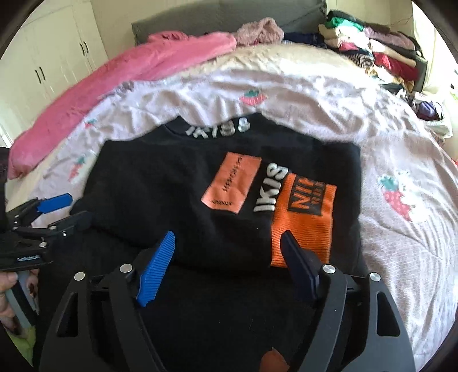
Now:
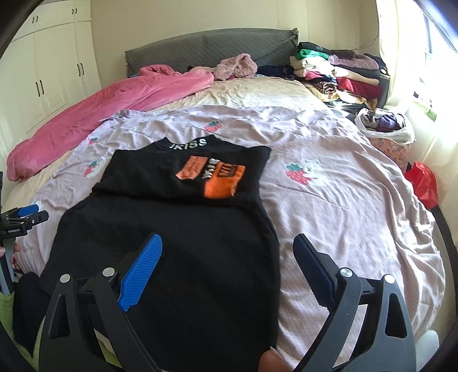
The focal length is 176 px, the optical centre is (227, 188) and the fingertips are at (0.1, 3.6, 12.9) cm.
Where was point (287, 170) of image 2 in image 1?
[384, 190]
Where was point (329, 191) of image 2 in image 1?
[429, 232]
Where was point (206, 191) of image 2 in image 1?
[273, 250]
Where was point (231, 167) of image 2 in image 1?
[312, 188]
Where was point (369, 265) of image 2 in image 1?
out of view
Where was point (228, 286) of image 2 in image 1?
out of view
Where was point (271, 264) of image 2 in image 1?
out of view
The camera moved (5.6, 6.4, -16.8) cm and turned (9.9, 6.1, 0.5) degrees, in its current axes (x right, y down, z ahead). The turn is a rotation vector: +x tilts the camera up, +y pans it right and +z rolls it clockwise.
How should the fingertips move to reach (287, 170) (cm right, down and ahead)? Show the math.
Same point in image 1: (384, 190)
Lens distortion: too large to triangulate
Depth by eye ≈ 33.9 cm
Right of the camera ≈ 12.1 cm
Down from the camera ≈ -3.5 cm
From the fingertips = (right, down, depth) - fingertips = (12.1, -3.5, 33.9) - (0.1, 3.6, 12.9) = (12.0, -7.1, 21.0) cm
Between the fingers? no
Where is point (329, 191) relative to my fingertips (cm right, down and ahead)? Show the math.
Same point in image 1: (429, 232)
Lens distortion: too large to triangulate
Depth by eye ≈ 28.0 cm
Right of the camera ≈ 18.3 cm
Down from the camera ≈ 0.6 cm
From the fingertips = (right, down, depth) - fingertips = (18.3, 0.6, 28.0) - (0.1, 3.6, 12.9) = (18.2, -3.0, 15.1) cm
Between the fingers? no
